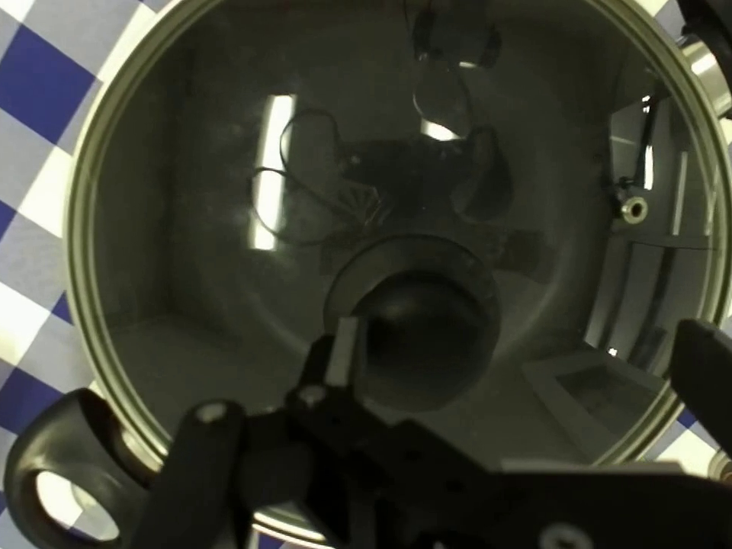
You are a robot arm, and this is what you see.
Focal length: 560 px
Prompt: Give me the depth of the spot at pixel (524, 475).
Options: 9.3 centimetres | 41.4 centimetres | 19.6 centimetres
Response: 9.3 centimetres

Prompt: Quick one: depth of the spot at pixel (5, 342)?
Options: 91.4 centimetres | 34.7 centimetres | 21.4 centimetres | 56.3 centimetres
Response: 34.7 centimetres

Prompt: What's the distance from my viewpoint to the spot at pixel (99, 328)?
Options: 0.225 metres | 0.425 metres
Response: 0.225 metres

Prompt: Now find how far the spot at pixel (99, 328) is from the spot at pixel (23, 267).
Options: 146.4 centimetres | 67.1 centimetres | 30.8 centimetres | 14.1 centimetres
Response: 14.1 centimetres

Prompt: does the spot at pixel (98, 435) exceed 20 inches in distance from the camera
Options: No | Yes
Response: No

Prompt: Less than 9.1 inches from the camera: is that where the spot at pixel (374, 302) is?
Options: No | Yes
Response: Yes

